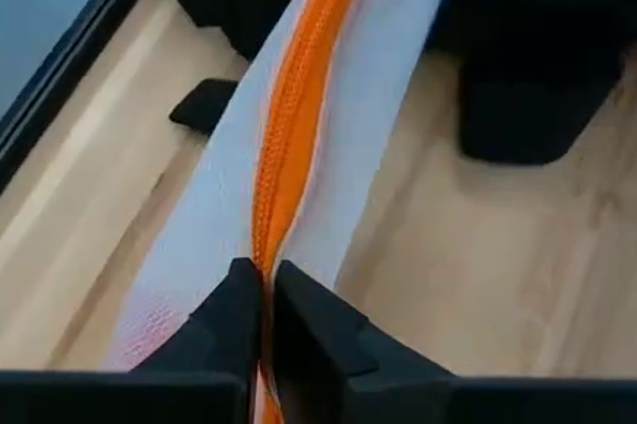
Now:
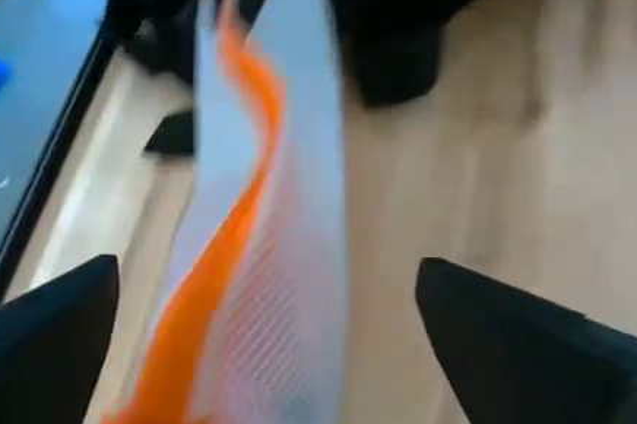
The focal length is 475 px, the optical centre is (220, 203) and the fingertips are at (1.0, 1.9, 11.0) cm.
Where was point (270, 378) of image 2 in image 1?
out of view
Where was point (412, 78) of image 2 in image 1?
[544, 145]
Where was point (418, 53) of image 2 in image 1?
[559, 114]
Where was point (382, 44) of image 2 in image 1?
[511, 87]
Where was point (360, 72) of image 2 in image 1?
[466, 110]
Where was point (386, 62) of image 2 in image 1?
[510, 109]
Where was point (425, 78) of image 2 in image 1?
[560, 149]
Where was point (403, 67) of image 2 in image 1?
[533, 124]
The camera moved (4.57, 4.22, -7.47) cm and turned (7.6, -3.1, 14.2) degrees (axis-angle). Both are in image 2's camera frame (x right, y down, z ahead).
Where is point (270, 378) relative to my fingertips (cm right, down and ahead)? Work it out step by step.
Same point in image 1: out of view, so can't triangulate
Estimated depth: about 12.6 cm
Right of the camera = (x - centre x) * depth / focal length = (270 - 220) * 12.6 / 475 = 1.3 cm
Down from the camera = (y - centre y) * depth / focal length = (378 - 203) * 12.6 / 475 = 4.6 cm
Offset = (right, down, depth) - fingertips = (1.3, 4.6, 12.6) - (1.0, 1.9, 11.0) = (0.3, 2.7, 1.6) cm
Would closing now pinch that exact spot? no
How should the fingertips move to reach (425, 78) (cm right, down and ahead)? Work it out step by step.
Same point in image 1: (560, 149)
Lens distortion: small
Corrected for the turn = (560, 149) rotated by (-7.6, 3.1, -14.2) degrees = (577, 124)
Parallax in x = 577 - 425 = 152 px
Pixels from centre = 577 - 220 = 357 px
Depth = (focal length * move right - pixels from centre * move ahead) / parallax = (475 * 4.57 - 357 * (-7.47)) / 152 = (2170.75 - (-2666.79)) / 152 = 4837.54 / 152 = 31.8 cm
Right of the camera: about 13.9 cm
Down from the camera: about -8.5 cm
Offset = (right, down, depth) - fingertips = (13.9, -8.5, 31.8) - (1.0, 1.9, 11.0) = (12.9, -10.4, 20.8) cm
Would closing now pinch that exact spot? no
